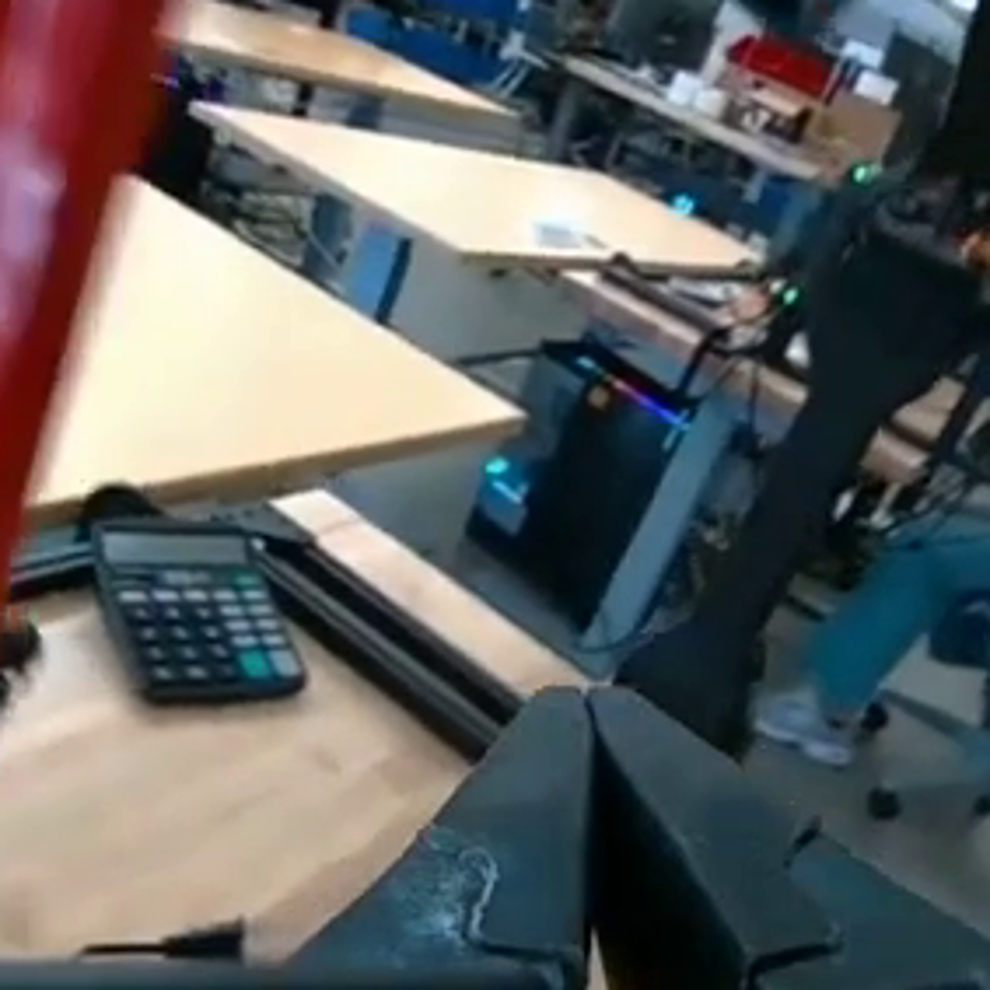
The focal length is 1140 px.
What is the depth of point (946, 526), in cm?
229.3
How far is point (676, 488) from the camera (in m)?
2.347
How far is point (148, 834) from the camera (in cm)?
61.4
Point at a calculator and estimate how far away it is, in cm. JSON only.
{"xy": [190, 620], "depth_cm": 76.1}
